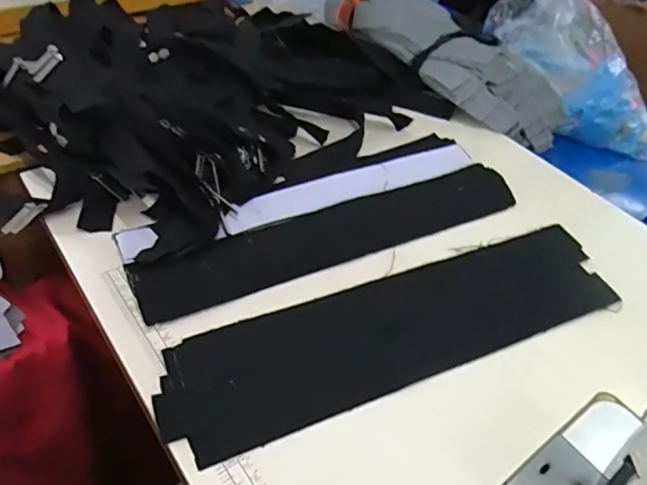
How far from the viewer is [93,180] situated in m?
0.500

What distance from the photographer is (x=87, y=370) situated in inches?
23.85

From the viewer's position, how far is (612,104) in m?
0.757

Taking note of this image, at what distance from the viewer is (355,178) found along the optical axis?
554 millimetres

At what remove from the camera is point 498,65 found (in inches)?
26.22

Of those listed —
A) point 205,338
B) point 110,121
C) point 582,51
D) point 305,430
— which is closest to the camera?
point 305,430

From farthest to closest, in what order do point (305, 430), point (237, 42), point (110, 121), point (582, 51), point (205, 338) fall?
point (582, 51) → point (237, 42) → point (110, 121) → point (205, 338) → point (305, 430)

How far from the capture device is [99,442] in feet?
2.068

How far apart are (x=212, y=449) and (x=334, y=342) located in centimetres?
12.3

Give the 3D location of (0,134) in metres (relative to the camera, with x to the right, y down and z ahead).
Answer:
(-0.355, -0.118, 0.568)

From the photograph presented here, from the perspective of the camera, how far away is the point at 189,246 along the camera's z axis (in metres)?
0.455

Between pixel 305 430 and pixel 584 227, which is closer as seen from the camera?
pixel 305 430

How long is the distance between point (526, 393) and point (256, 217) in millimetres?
285

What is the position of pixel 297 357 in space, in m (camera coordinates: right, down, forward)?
(-0.020, 0.090, 0.404)

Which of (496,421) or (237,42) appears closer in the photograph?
(496,421)

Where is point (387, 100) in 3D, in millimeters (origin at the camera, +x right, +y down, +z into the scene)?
(87, -192, 703)

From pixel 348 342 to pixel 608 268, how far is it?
0.911ft

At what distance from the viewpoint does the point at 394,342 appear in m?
0.424

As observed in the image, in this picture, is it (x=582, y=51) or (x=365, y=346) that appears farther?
(x=582, y=51)

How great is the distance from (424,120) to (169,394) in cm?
46.2

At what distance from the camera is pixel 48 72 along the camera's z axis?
55.5 cm

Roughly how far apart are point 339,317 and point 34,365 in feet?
1.190

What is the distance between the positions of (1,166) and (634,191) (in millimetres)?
803
